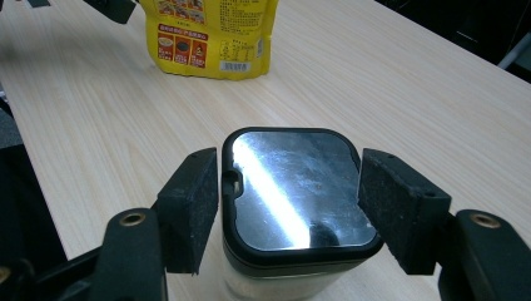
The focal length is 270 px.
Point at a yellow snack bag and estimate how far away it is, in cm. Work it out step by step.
Location: (209, 34)
Edges: (147, 40), (269, 40)
Apparent size = 269 - 147 = 122 px
Actual size ≈ 13.0 cm
Depth = focal length · actual size / apparent size = 270 · 13.0 / 122 = 28.8 cm
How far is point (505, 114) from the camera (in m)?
0.352
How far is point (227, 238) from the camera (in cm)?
11.4
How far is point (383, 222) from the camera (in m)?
0.085
